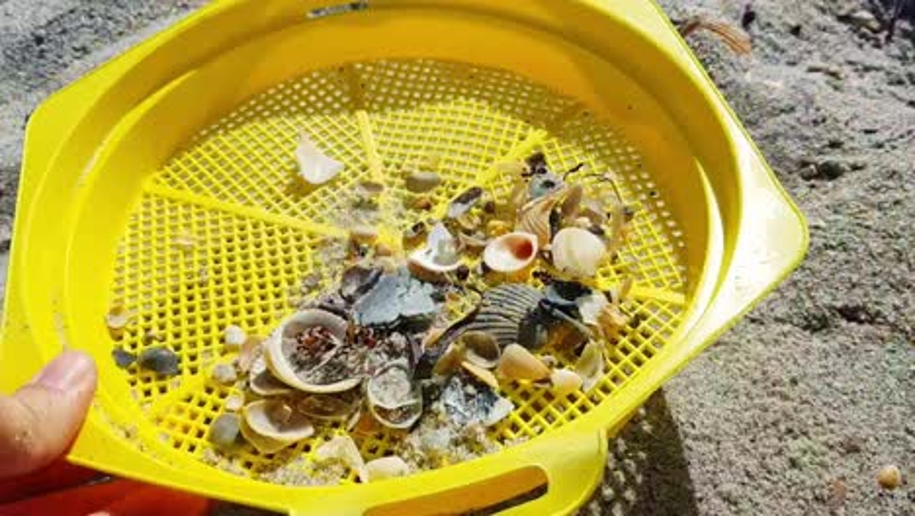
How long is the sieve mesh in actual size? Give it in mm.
206 mm.

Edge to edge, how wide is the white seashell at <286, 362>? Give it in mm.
29 mm.

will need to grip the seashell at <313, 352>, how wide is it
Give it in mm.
33 mm.

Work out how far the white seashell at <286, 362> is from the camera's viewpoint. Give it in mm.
548 mm.

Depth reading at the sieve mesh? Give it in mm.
605 mm.

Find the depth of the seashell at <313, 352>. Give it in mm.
554 mm.

